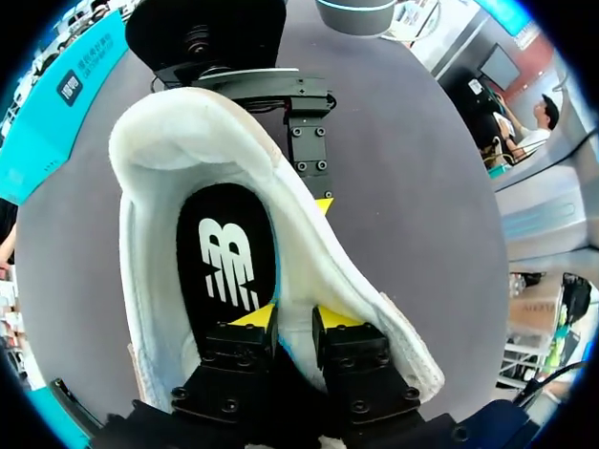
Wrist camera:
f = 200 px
Q: What's the additional depth of the surface at (395, 122) compared with the black insole at pixel (226, 253)? Report lengths in centimeters.
A: about 9.1 centimetres
Q: How far apart are the black insole at pixel (226, 253) and the surface at (284, 150) in real space, point to point? Report lengths in centimeters.
A: about 10.5 centimetres
Q: Who's closer to the camera, the surface at (307, 117) or the surface at (331, 145)?
A: the surface at (307, 117)
Q: How far into the scene is the surface at (400, 195), counting from the camera? Report lengths in centimeters.
A: about 17.5 centimetres
Q: For this image, determine the depth of the surface at (284, 150). Report lengths in centimeters.
A: about 16.8 centimetres
Q: Give the depth of the surface at (213, 225) relative to the camera. Report lengths in centimeters.
A: about 10.5 centimetres
Q: Depth estimate for the surface at (351, 99), please. Report lengths in centimeters.
A: about 19.4 centimetres
